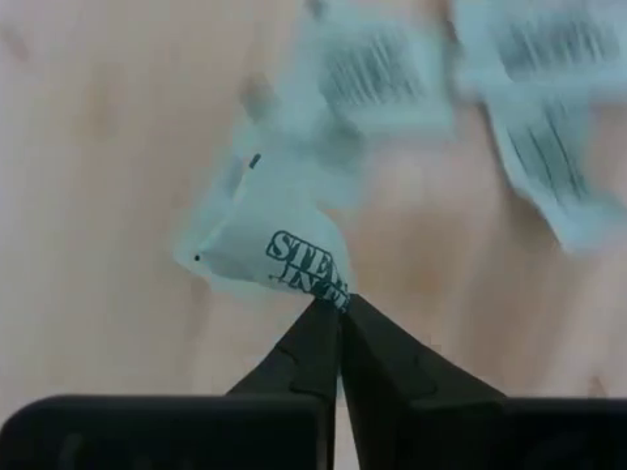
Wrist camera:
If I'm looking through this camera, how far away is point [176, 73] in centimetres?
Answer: 13.4
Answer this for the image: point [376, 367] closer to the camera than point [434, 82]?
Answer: yes
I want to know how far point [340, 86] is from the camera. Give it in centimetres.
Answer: 13.4
